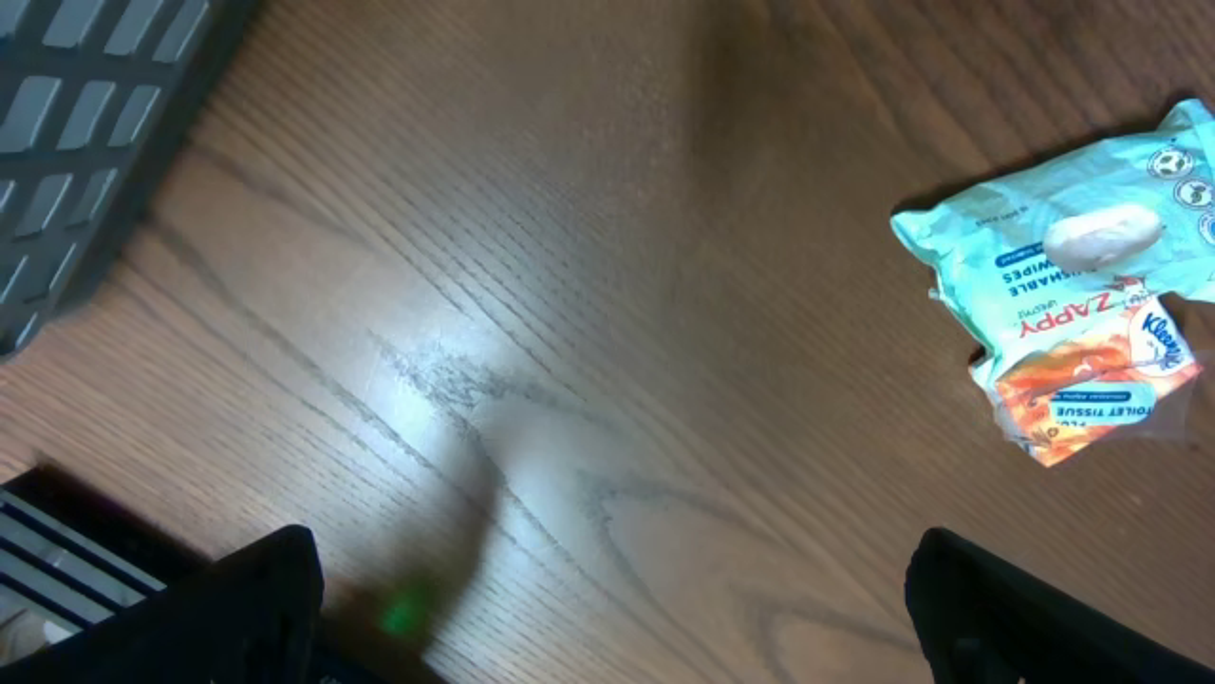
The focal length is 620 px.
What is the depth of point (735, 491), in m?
0.313
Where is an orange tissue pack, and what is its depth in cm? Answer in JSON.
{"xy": [1090, 380], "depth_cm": 25.8}
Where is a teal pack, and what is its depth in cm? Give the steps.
Location: (1064, 240)
Opposite edges: (1048, 161), (1109, 316)
Size in the image = √((1109 - 1048)² + (316 - 161)²) = 167 px
Real size ≈ 6.9 cm
Distance from the camera = focal length × real size / size in the image = 620 × 6.9 / 167 = 25.6 cm
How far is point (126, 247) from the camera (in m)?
0.288
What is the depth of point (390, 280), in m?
0.288
